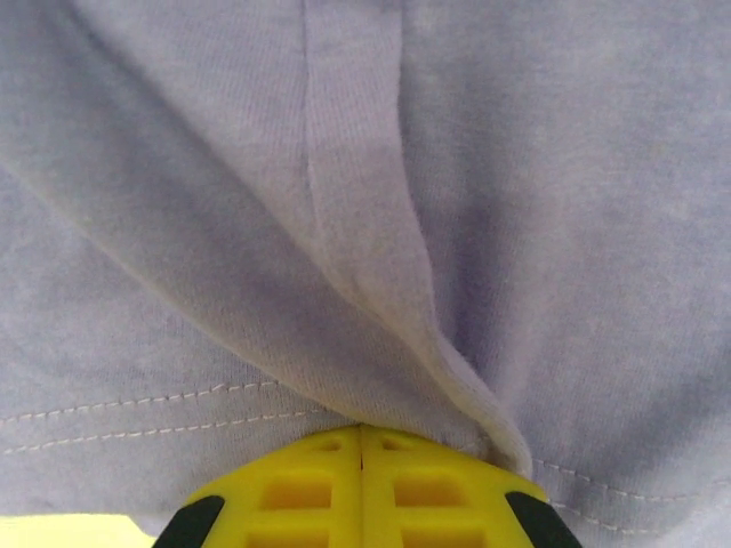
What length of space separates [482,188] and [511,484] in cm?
5.2

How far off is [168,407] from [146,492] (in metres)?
0.023

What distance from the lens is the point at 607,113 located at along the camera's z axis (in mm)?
82

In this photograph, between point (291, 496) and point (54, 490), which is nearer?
point (291, 496)

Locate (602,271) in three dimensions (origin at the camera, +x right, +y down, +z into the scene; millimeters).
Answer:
(50, -1, 91)

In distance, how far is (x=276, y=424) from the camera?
102 mm

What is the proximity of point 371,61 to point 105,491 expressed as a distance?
113 mm

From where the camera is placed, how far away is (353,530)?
2.21 inches

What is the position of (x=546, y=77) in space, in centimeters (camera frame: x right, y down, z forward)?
(3.4, -3.6, 8.0)

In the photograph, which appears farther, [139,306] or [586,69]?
[139,306]

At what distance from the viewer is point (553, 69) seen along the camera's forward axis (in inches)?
3.14

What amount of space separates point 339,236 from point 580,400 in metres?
0.062

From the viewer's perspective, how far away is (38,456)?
0.343ft

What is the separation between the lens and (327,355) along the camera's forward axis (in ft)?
0.307

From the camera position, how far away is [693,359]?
0.300ft

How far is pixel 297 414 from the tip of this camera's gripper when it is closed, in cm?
1.7

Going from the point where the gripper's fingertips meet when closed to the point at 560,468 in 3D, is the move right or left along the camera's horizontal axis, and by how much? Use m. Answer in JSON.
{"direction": "right", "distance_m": 0.043}

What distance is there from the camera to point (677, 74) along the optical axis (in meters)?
0.076

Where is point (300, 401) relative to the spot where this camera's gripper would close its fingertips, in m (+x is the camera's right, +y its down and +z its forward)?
(-0.014, -0.007, 0.006)

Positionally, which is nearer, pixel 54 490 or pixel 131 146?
pixel 131 146

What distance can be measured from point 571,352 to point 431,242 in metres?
0.038

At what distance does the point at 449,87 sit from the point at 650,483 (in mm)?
93

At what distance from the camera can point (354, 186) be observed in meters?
0.082

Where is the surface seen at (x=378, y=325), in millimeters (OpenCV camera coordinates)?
(4, 10, 92)
